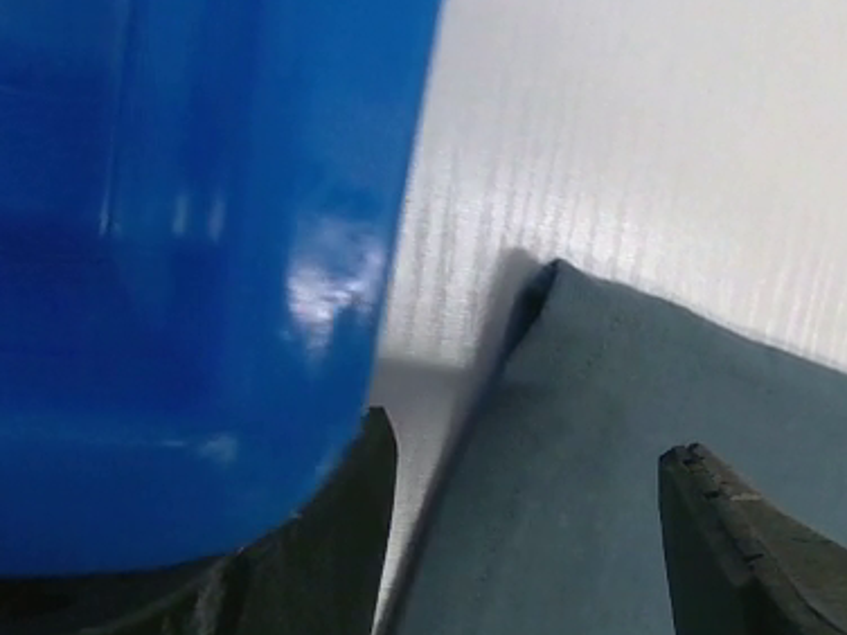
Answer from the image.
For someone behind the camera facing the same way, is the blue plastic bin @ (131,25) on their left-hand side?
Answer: Yes.
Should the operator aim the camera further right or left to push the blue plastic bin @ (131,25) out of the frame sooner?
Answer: Right.
